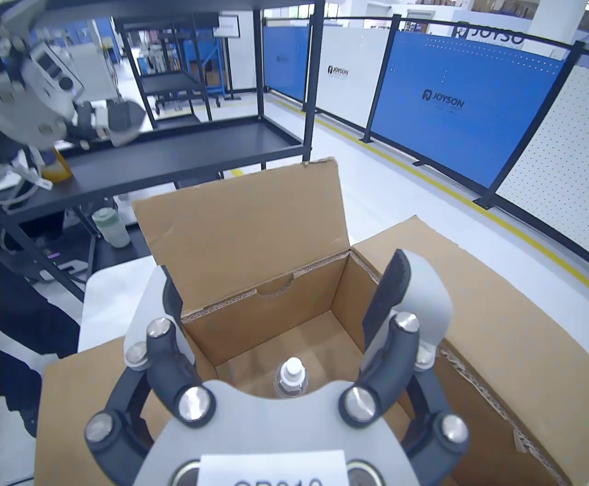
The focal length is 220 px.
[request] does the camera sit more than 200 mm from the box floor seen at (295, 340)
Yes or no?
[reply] Yes
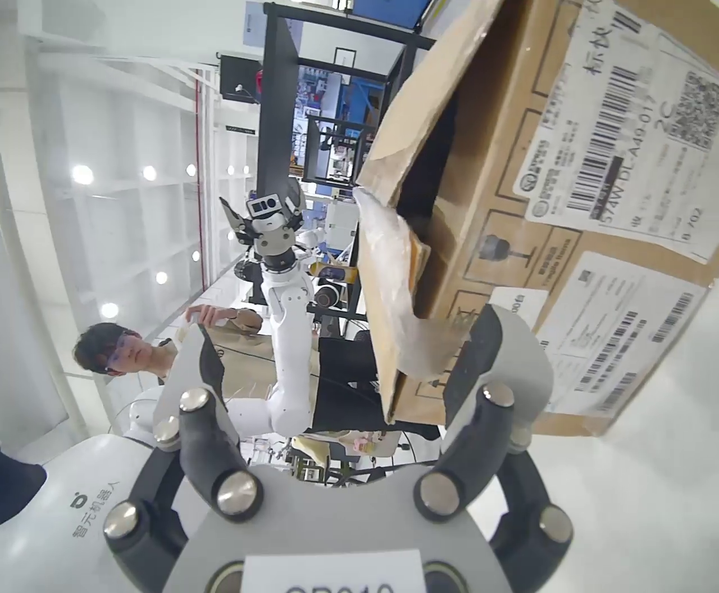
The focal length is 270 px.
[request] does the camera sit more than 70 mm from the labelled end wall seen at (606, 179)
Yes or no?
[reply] Yes
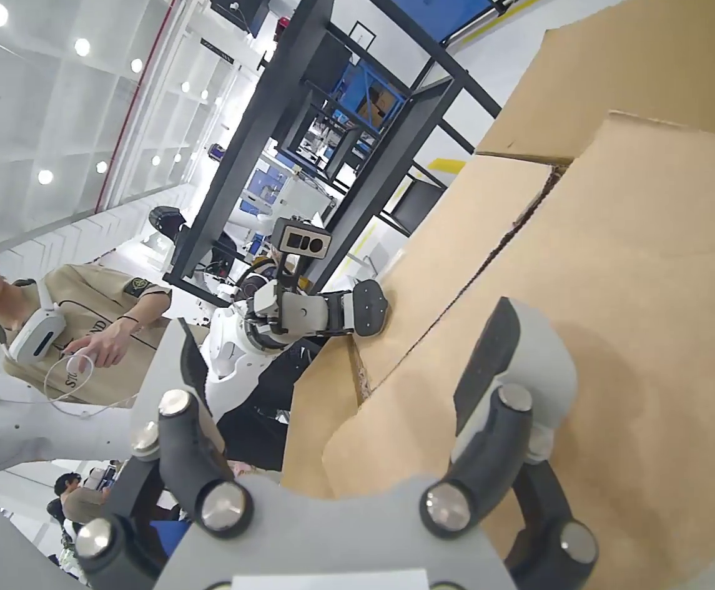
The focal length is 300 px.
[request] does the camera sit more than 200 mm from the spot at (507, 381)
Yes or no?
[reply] No
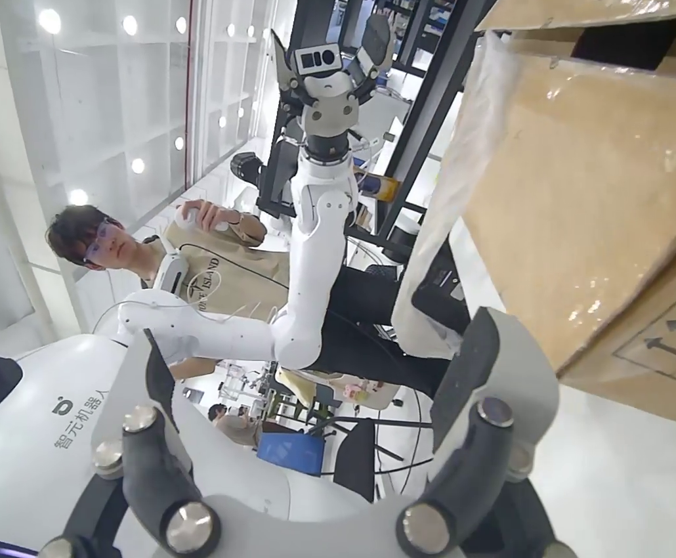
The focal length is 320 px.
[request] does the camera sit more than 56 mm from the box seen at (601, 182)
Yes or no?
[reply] Yes
